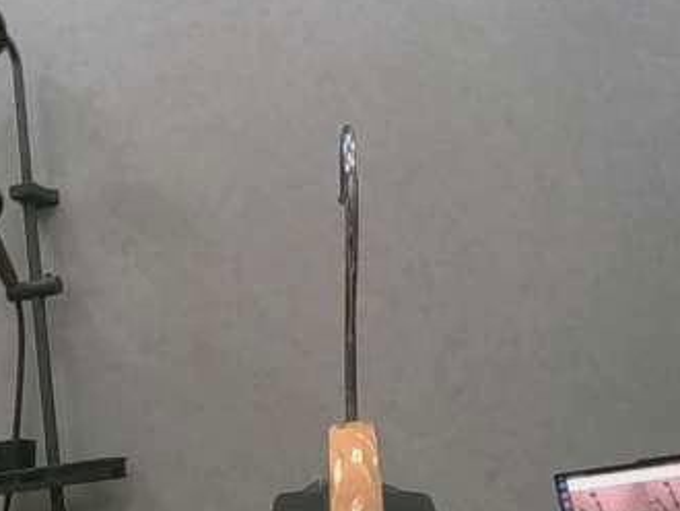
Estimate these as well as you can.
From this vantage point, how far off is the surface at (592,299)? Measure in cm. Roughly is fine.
Close to 145 cm.
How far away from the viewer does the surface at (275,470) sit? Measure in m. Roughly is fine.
1.48 m.
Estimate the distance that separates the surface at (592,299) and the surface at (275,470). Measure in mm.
Roughly 655 mm.
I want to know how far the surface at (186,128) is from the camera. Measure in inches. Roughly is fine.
64 in or so.
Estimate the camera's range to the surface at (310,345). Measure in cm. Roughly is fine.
151 cm.
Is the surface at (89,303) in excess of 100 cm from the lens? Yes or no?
Yes
